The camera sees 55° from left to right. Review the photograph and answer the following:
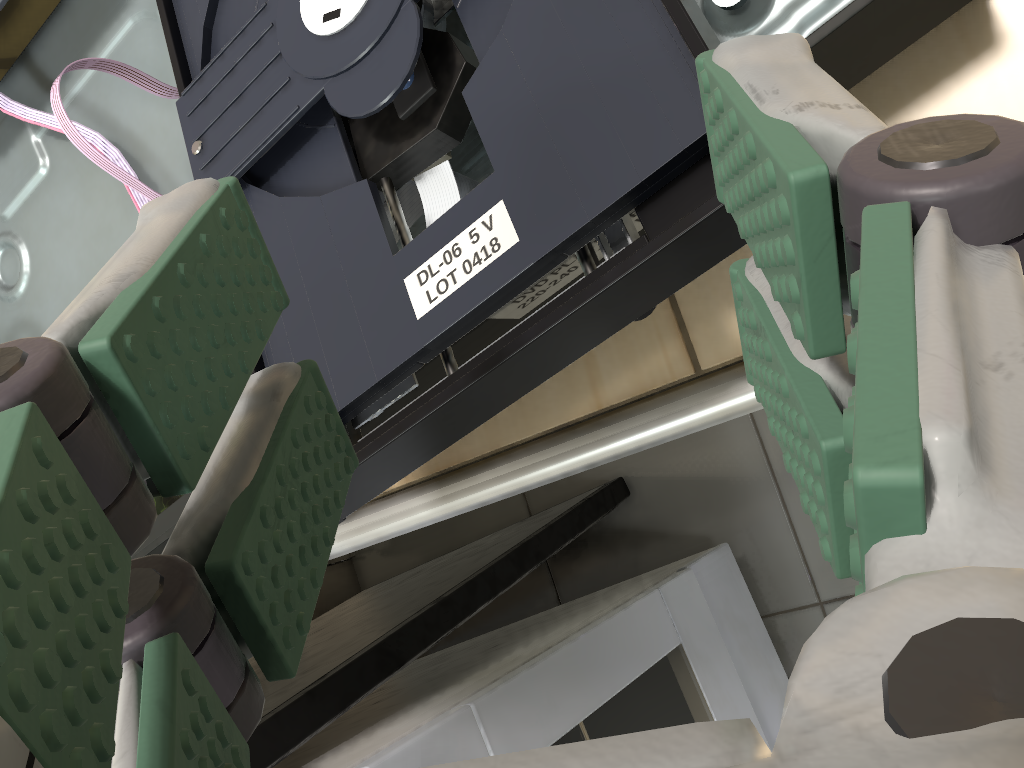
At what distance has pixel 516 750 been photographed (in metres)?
0.668

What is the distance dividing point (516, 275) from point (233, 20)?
0.144 m

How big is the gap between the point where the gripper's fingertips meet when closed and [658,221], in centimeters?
7.1

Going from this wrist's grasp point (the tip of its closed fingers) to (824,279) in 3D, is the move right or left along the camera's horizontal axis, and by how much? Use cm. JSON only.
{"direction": "right", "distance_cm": 3.0}

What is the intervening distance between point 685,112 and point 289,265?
0.357ft

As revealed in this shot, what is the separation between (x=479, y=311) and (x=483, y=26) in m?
0.067

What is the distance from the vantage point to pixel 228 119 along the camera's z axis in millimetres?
260

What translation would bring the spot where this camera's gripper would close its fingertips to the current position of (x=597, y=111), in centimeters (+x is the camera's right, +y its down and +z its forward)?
(1.8, -4.7, 6.4)

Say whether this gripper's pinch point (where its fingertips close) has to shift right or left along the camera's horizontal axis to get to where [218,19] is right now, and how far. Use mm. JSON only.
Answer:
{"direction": "left", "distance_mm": 85}

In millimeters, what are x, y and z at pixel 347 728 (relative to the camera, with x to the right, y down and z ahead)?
(-137, 286, 812)

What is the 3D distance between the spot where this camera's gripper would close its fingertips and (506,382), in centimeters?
7.1

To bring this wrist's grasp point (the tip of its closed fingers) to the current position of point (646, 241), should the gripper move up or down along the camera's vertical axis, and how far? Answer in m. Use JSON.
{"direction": "up", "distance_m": 0.021}

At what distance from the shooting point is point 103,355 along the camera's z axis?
3.79 inches

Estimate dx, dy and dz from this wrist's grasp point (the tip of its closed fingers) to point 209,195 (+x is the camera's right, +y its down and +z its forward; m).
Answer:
(-0.039, -0.018, -0.001)

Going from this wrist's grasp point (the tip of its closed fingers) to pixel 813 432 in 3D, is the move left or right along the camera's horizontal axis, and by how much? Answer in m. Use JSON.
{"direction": "right", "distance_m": 0.033}

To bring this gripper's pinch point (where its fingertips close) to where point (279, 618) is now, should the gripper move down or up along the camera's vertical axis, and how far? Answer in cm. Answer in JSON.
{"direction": "down", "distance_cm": 3.5}

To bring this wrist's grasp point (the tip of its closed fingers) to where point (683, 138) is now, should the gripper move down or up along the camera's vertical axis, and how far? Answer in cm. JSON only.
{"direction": "up", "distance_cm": 3.8}

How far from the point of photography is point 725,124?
11.1cm

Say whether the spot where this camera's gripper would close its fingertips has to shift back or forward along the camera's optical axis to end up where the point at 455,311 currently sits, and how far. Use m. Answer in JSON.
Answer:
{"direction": "forward", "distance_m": 0.077}

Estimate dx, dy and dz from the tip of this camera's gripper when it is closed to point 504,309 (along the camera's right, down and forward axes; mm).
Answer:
(-1, -12, 116)
